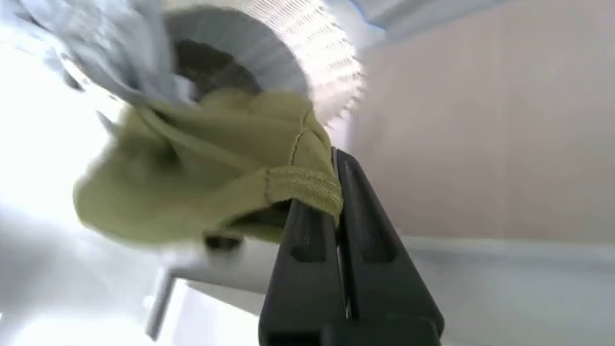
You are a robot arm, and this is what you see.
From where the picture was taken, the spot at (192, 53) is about 813 mm away.
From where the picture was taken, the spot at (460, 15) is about 1145 mm away.
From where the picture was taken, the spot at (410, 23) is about 1459 mm away.
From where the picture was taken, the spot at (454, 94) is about 1077 mm away.
